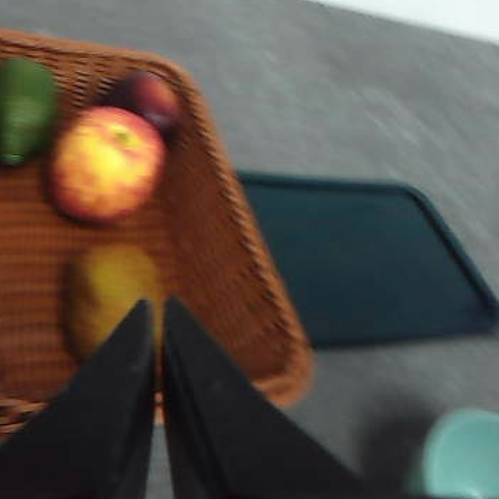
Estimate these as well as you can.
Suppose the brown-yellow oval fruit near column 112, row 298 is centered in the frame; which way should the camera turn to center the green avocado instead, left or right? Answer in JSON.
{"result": "left"}
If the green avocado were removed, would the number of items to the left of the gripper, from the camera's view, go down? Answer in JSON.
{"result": "yes"}
